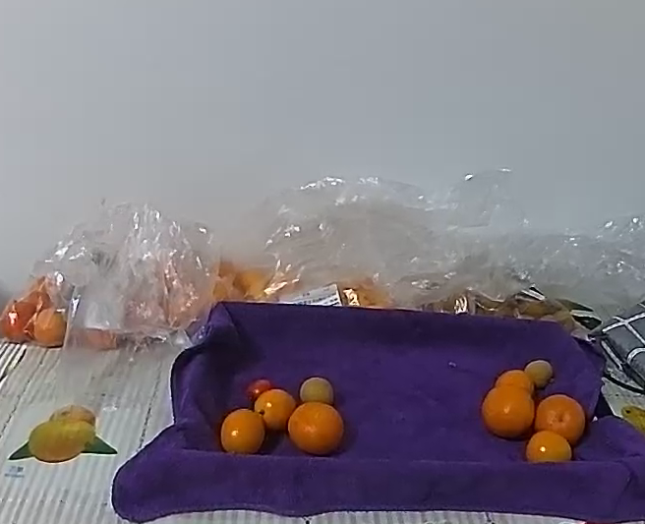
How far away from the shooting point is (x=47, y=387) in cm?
48.7

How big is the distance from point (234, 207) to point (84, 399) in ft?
0.87

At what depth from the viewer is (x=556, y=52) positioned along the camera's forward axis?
0.59m

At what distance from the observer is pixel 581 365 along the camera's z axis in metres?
0.49

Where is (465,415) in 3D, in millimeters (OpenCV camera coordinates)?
(116, 123, 469)

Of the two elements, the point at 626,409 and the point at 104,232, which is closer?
the point at 626,409

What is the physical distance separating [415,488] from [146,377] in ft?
0.85

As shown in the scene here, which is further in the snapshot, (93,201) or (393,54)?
(93,201)

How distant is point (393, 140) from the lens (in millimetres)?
629

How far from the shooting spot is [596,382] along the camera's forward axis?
463mm

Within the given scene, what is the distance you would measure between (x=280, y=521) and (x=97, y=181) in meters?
0.44

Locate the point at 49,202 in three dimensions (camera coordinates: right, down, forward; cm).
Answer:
(-31.1, -8.0, 64.5)

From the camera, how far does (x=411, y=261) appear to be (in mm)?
597

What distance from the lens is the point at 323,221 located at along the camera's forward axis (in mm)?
596

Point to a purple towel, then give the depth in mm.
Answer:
[398, 476], 369 mm

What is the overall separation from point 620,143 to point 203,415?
53.7cm

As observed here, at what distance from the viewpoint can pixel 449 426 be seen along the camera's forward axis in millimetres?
456

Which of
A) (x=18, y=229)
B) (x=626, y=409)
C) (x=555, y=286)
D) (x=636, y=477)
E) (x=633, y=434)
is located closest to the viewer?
(x=636, y=477)
